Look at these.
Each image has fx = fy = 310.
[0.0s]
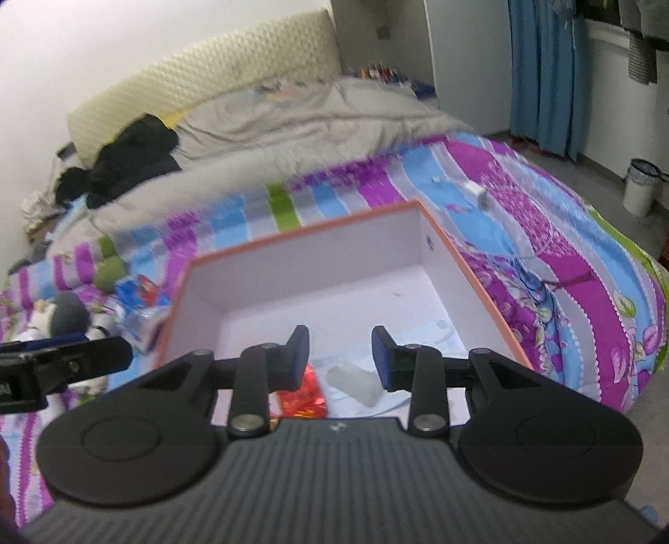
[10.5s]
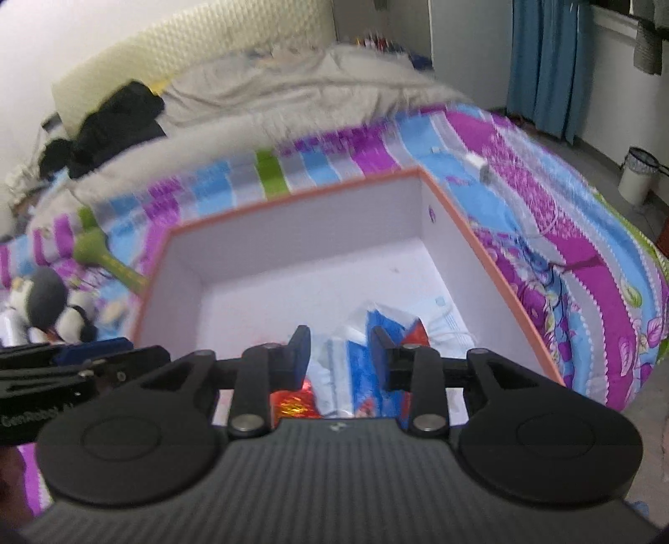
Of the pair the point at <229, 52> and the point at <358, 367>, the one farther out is the point at <229, 52>.
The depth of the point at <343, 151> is 61.8 cm.
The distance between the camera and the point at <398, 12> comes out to 148.6 cm.
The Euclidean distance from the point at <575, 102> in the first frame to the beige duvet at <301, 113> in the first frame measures 177.3 cm.
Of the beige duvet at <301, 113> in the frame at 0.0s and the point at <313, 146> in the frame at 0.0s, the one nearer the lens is the point at <313, 146> in the frame at 0.0s.
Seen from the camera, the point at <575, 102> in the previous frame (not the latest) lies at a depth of 135.8 cm.
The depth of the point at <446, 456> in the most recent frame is 5.0 cm.
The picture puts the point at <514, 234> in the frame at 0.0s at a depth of 44.9 cm.
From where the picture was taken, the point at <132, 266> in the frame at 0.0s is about 62.4 cm away.
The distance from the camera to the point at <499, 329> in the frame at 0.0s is 23.3 cm.
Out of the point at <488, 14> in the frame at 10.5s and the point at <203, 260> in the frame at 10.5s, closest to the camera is the point at <203, 260> in the frame at 10.5s.
